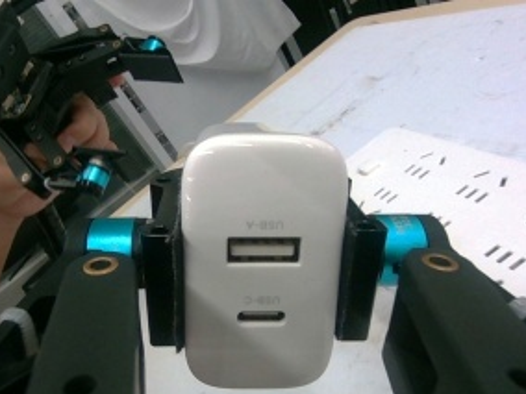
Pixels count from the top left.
Q1. After the power strip seen at column 519, row 211 and the white charger seen at column 265, row 180 trade places, the power strip seen at column 519, row 211 ends up on which side of where it started in the image, left or right?
A1. left

Q2. If the power strip seen at column 519, row 211 were perfectly sharp in this shot, would any blur on the white charger seen at column 265, row 180 come from it being in front of the focus or behind the focus?
A2. in front of the focus

Q3. Looking at a see-through print of this image from the printed side, is the white charger seen at column 265, row 180 to the right or left of the power strip seen at column 519, row 211?
A3. left

Q4. Suppose we store range-from-camera for the white charger seen at column 265, row 180 and the power strip seen at column 519, row 211. Which gets the minimum of the two ranges, the power strip seen at column 519, row 211 or the white charger seen at column 265, row 180?
A4. the white charger

